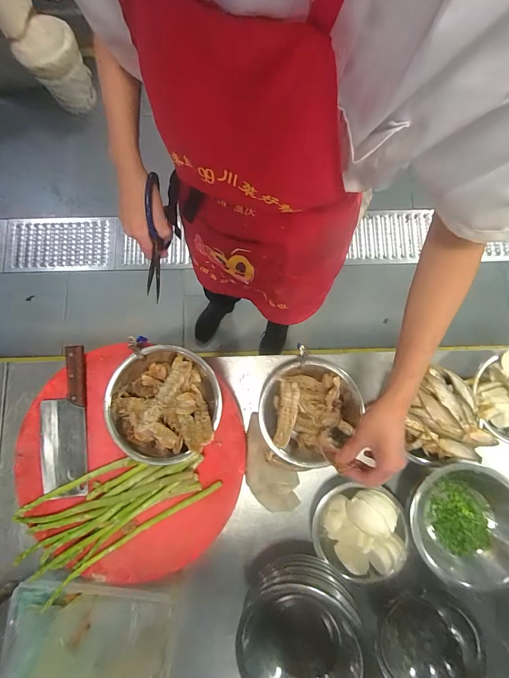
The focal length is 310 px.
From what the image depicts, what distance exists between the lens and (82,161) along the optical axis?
187.0cm

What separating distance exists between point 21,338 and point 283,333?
1.339 meters

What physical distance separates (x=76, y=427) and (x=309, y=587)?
54.7 centimetres

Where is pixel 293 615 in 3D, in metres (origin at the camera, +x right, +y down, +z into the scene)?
(0.073, 0.517, 0.581)

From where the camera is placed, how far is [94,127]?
1.914 meters

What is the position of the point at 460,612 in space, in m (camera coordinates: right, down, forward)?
(0.398, 0.529, 0.600)

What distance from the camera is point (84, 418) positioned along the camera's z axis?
61.3cm

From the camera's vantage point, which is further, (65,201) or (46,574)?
(65,201)

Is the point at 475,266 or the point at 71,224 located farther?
the point at 71,224

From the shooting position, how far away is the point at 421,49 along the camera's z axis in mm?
188

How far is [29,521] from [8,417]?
250mm

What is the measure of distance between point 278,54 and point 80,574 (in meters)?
0.808

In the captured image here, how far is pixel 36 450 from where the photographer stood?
0.609 m

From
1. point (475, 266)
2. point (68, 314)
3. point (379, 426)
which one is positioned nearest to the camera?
point (475, 266)

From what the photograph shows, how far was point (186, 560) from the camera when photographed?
602 millimetres

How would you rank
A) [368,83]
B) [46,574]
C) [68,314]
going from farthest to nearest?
[68,314]
[46,574]
[368,83]

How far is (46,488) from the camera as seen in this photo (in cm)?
60.7

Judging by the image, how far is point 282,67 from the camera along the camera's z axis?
0.239m

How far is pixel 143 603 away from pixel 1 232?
1.972 meters

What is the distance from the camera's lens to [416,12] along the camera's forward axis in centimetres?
18.9

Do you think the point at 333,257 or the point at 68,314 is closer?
the point at 333,257

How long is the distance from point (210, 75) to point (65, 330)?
163.8 cm

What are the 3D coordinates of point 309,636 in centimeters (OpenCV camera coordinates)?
(9.9, 53.5, 55.8)
